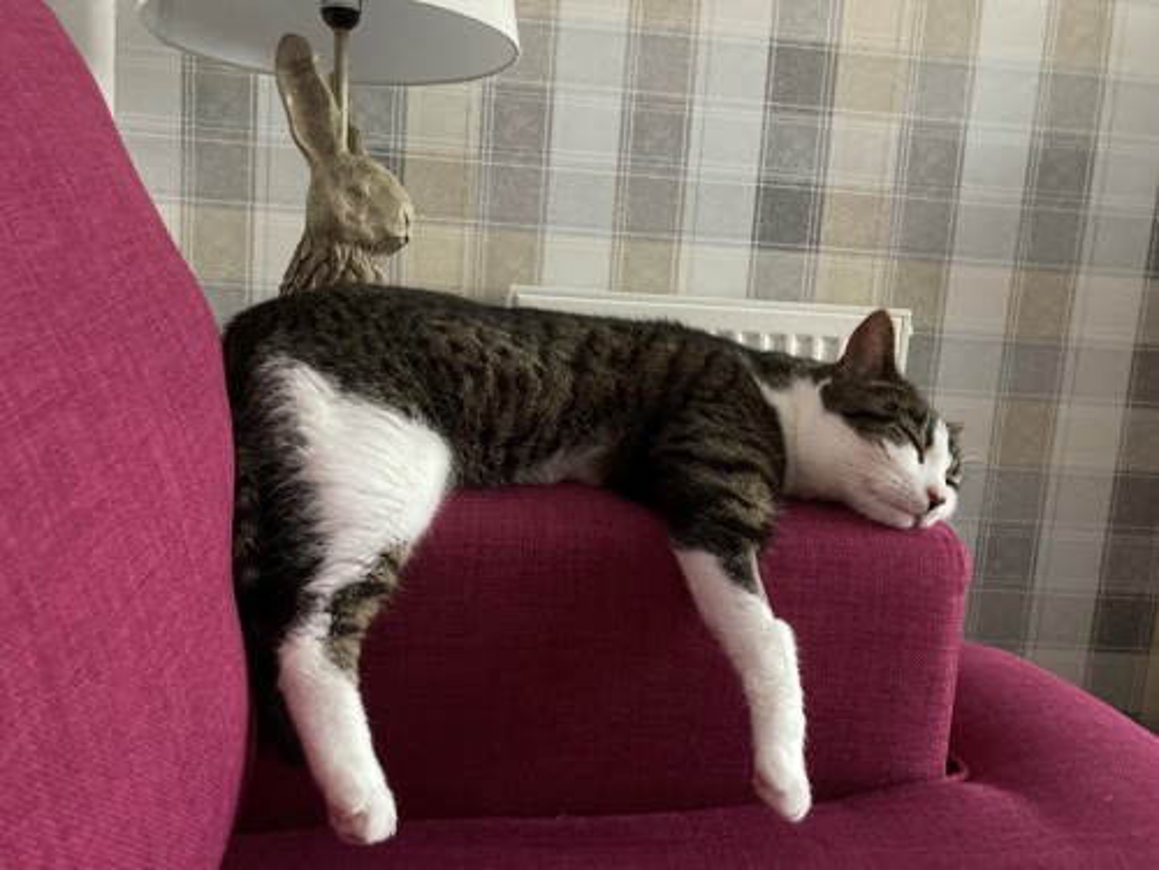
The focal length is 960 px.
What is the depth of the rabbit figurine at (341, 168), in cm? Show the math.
Endpoints: (294, 33), (300, 290)
True span ≈ 31.6 cm
Span in pixels = sqrt((300 - 294)^2 + (290 - 33)^2) = 257 px
Distance from the camera = focal length * true span / span in pixels = 960 * 31.6 / 257 = 118.0 cm
